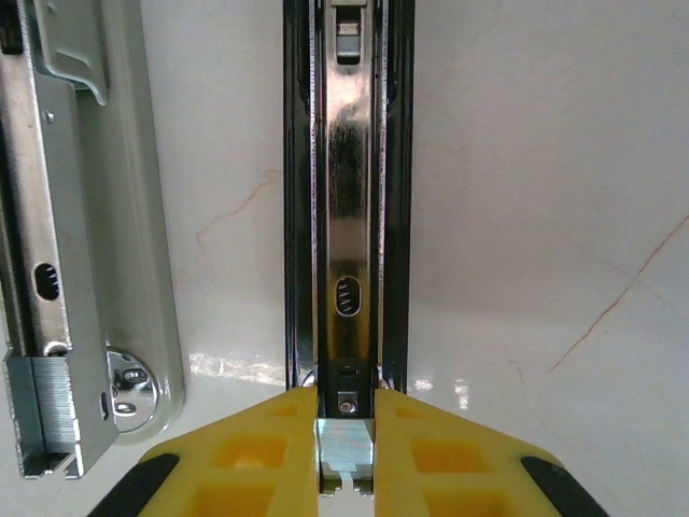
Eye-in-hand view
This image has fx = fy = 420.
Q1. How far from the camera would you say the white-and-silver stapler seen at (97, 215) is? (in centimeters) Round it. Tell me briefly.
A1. It's roughly 11 cm from the lens.

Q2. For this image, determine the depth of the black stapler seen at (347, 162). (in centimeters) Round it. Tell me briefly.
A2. That's 9 cm.

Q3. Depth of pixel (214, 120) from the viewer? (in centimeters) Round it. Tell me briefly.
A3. 12 cm, roughly.

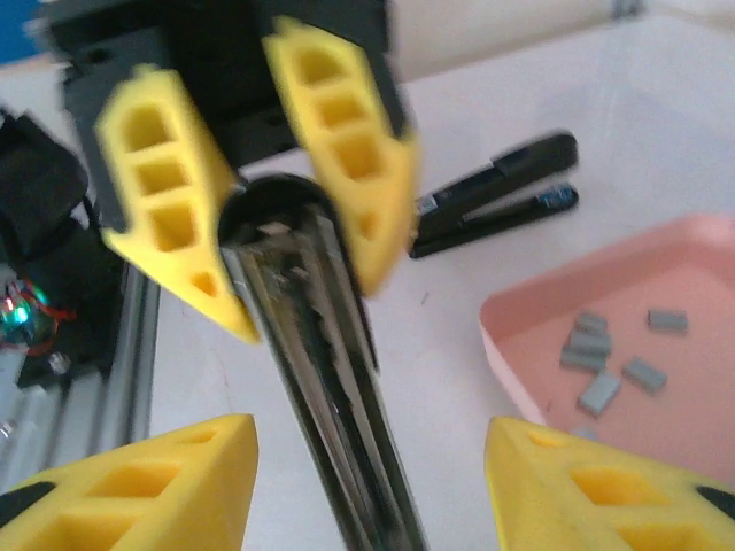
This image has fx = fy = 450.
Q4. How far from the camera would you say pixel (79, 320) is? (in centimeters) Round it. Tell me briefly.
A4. It's roughly 37 cm from the lens.

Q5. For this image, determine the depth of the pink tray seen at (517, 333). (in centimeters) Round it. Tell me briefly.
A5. That's 29 cm.

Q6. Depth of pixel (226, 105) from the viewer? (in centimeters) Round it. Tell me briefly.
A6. 14 cm, roughly.

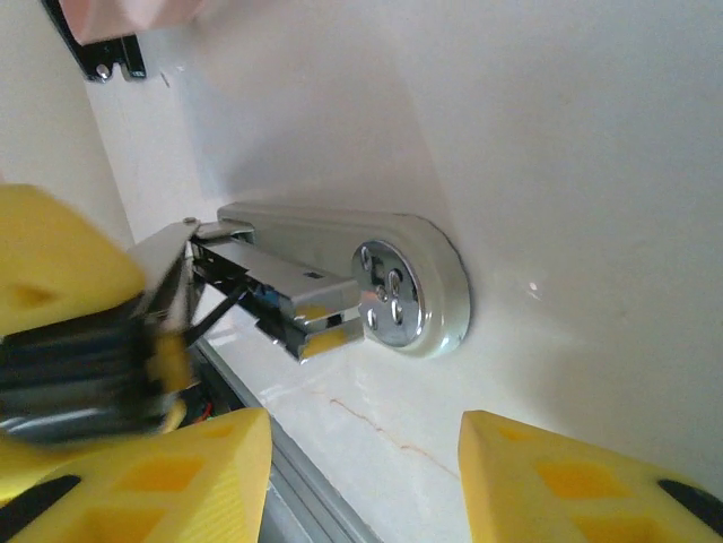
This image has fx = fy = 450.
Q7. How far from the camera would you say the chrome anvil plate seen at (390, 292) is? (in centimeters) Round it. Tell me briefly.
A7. It's roughly 11 cm from the lens.

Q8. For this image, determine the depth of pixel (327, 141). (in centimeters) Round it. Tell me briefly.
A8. That's 13 cm.

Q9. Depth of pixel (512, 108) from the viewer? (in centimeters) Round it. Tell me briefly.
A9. 8 cm, roughly.

